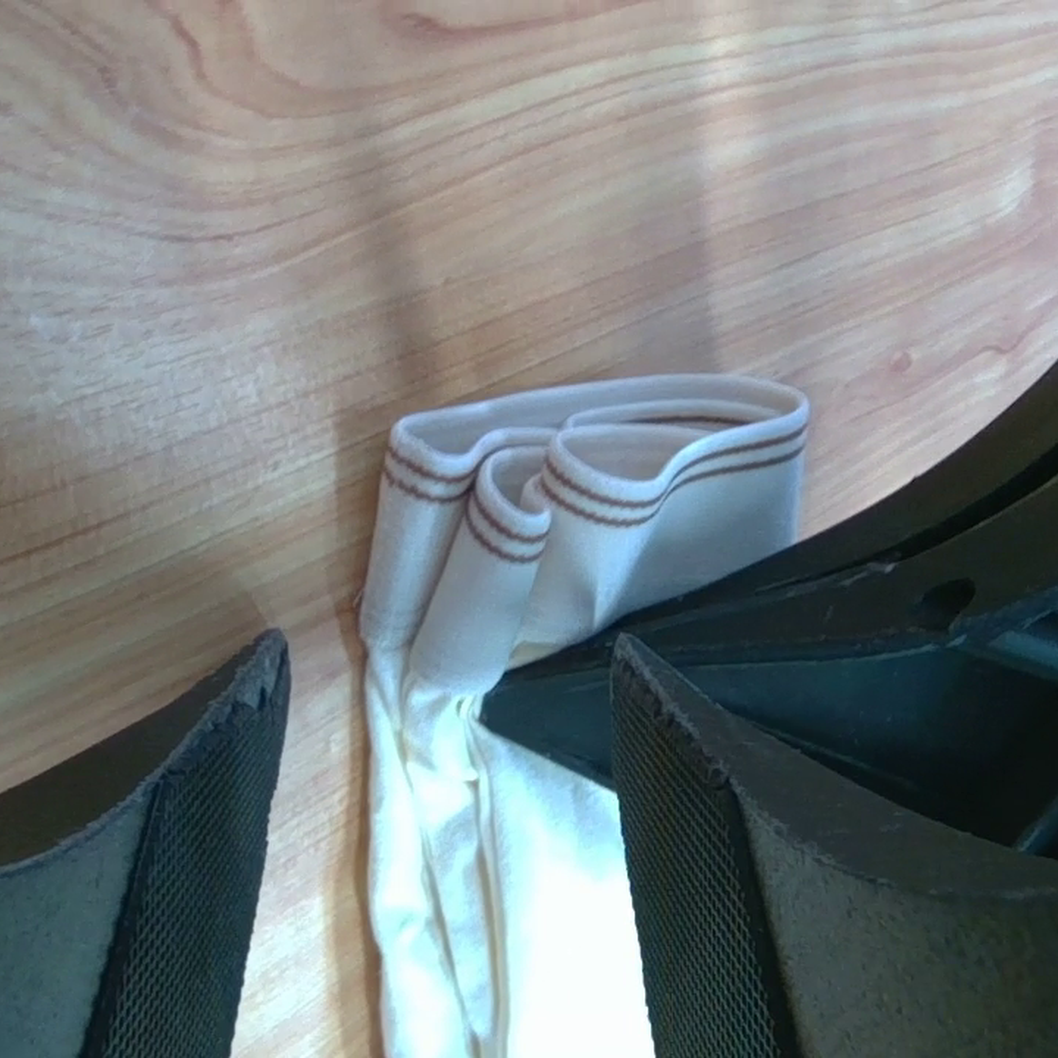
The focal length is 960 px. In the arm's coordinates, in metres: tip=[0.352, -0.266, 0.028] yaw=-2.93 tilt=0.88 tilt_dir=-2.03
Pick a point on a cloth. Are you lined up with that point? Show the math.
Cloth: at (535, 531)
Going straight down, the gripper lands at: (409, 641)
Offset right in the picture ≈ 0.011 m
Offset up in the picture ≈ 0.021 m
Picture right, in the arm's axes = (cos(yaw), sin(yaw)) = (cos(-2.93), sin(-2.93)) = (-0.978, -0.210)
Picture up, in the arm's axes = (-sin(yaw), cos(yaw)) = (0.210, -0.978)
Move = offset right × picture right + offset up × picture up = 0.011 × (-0.978, -0.210) + 0.021 × (0.210, -0.978) = (-0.006, -0.023) m
Target = tip + move = (0.352, -0.266) + (-0.006, -0.023) = (0.346, -0.289) m
Distance to move = √((-0.006)² + (-0.023)²) = 0.024 m
Lined up (within 0.02 m)? 0.024 ≥ 0.02, so no
